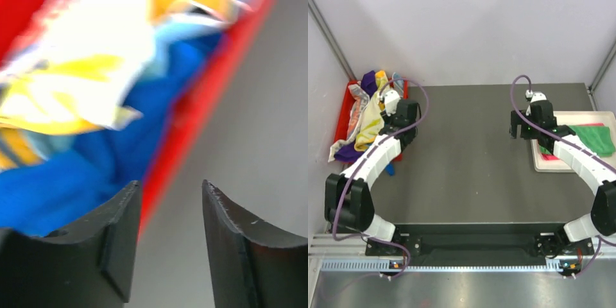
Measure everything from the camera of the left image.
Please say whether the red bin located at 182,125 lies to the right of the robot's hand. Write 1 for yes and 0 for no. 1
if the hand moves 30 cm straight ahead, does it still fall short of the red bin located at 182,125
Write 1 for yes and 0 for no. 0
